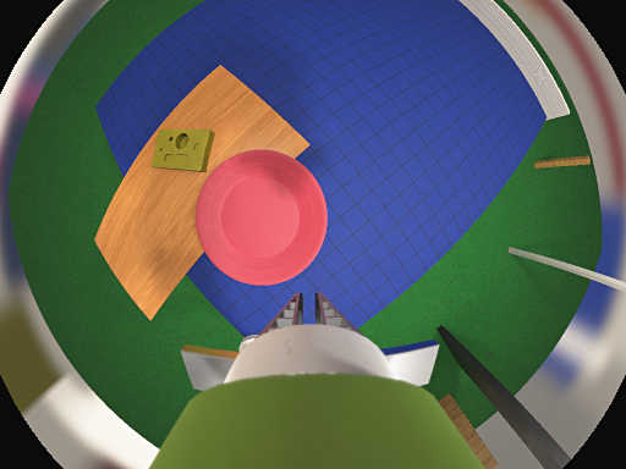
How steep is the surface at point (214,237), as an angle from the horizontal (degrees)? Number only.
20
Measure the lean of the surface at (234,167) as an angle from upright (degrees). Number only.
69
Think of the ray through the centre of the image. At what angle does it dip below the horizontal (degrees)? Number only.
82
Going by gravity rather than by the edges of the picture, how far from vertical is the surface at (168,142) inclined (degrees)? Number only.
89
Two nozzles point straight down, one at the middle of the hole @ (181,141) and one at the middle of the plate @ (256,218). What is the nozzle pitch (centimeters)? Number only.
23.0
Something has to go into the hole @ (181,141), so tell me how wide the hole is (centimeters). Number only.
3.5
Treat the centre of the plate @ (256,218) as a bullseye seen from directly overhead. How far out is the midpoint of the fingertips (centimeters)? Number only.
10.5
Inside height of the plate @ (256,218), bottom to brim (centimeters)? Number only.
1.7
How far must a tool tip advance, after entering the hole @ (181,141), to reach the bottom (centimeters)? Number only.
2.1
